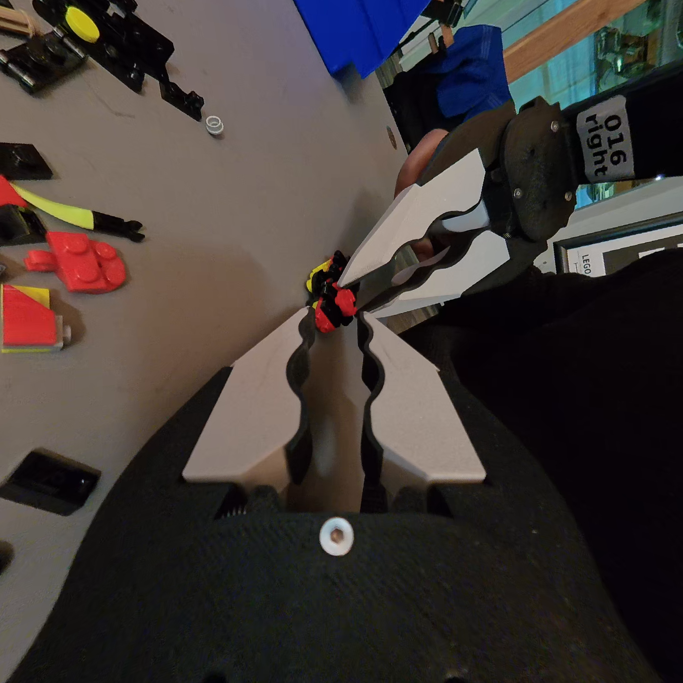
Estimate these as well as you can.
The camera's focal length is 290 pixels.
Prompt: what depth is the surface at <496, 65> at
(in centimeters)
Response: The depth is 187 centimeters.

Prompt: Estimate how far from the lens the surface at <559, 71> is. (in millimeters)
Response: Looks like 4271 millimeters.

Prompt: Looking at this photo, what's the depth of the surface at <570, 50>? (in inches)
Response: Approximately 168 inches.

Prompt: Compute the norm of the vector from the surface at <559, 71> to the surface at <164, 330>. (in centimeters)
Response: 668 centimeters or so.

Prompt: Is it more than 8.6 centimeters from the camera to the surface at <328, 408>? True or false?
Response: True.

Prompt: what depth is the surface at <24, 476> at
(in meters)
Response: About 0.06 meters.

